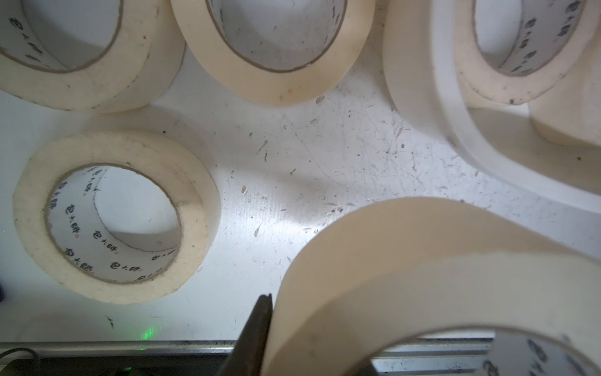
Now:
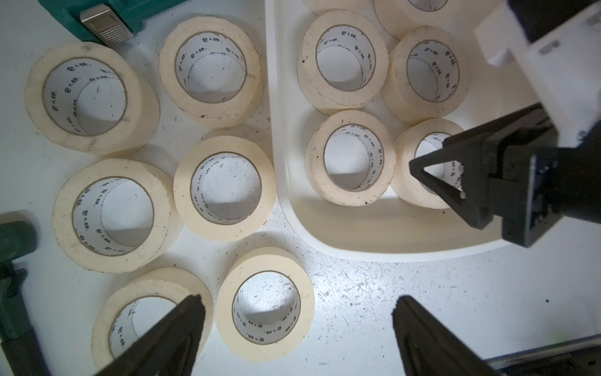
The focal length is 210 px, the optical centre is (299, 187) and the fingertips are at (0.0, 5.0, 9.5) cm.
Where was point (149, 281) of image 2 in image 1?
[115, 139]
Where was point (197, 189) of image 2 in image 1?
out of view
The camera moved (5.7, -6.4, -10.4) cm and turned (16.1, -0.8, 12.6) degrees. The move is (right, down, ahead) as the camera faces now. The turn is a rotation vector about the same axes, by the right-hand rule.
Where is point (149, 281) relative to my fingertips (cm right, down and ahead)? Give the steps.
Same point in image 1: (115, 139)
Lens distortion: small, but non-square pixels can throw off triangulation
Depth by eye ≈ 23.0 cm
Right of the camera ≈ -16.5 cm
Down from the camera ≈ 9.7 cm
Offset = (right, down, depth) - fingertips = (-16.5, 9.7, 23.0) - (0.0, 5.0, 9.5) = (-16.5, 4.7, 13.5) cm
Between the fingers? no
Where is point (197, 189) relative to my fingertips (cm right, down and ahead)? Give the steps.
Same point in image 1: out of view, so can't triangulate
Depth by eye ≈ 25.6 cm
Right of the camera = (x - centre x) × depth / focal length = (197 - 299) × 25.6 / 210 = -12.4 cm
Down from the camera = (y - centre y) × depth / focal length = (189 - 187) × 25.6 / 210 = 0.2 cm
Offset = (right, down, depth) - fingertips = (-12.4, 0.2, 25.6) - (0.0, 5.0, 9.5) = (-12.4, -4.8, 16.1) cm
Between the fingers? no
